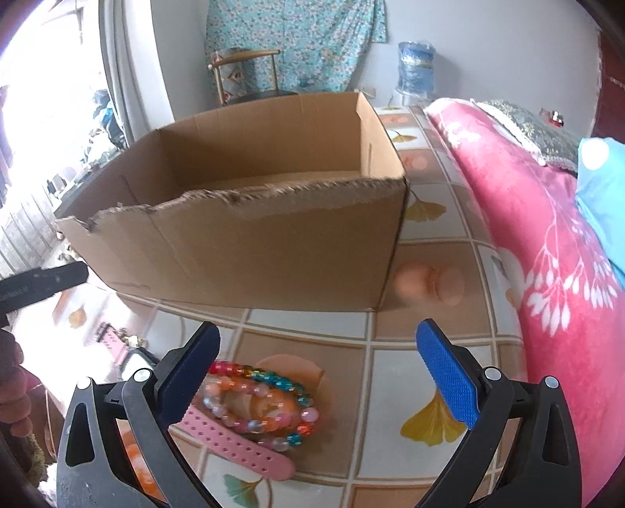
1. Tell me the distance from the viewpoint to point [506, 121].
Depth: 31.0cm.
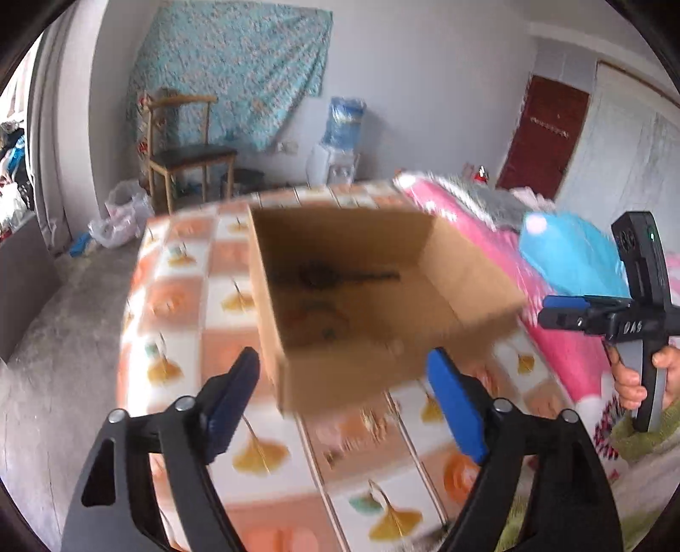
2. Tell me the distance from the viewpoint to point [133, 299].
Depth: 28.3cm.
